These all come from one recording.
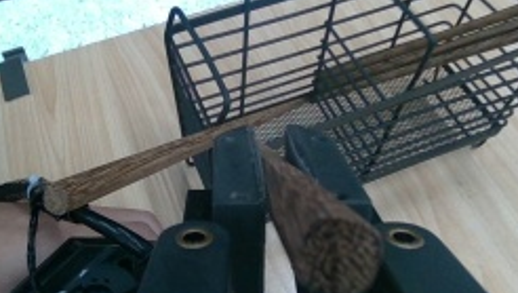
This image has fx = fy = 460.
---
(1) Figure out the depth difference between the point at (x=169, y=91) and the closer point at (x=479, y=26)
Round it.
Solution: About 12 cm further away.
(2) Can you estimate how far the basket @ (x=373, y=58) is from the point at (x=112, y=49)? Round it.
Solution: I get 23 cm.
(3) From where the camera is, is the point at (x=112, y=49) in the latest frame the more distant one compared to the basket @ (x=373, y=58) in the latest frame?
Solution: yes
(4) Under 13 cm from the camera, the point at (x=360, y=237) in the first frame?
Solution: yes
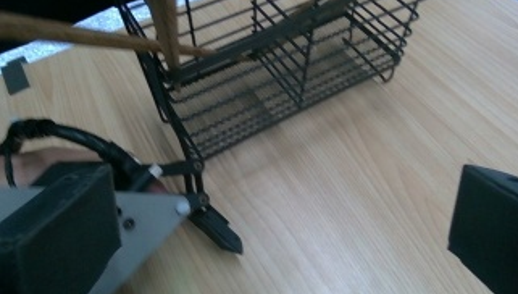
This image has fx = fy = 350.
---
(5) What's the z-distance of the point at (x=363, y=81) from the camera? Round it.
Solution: About 34 cm from the camera.
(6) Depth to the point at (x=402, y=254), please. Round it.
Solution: About 25 cm.
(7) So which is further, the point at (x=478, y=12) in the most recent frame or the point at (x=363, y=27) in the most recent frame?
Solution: The point at (x=478, y=12) in the most recent frame is farther.
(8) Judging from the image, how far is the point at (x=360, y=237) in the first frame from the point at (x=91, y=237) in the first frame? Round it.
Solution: 16 cm or so.
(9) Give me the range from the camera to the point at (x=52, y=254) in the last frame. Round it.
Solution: Its depth is about 6 cm.
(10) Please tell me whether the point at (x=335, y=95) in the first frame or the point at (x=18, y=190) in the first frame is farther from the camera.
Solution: That would be the point at (x=335, y=95) in the first frame.
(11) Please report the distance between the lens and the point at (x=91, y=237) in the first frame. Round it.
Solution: Looks like 20 cm.
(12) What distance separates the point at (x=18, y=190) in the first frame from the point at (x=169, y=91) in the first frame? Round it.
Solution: Just about 16 cm.
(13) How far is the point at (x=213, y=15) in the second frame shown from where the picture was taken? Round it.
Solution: I'd estimate 40 cm.
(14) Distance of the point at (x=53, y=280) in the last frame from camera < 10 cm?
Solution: yes
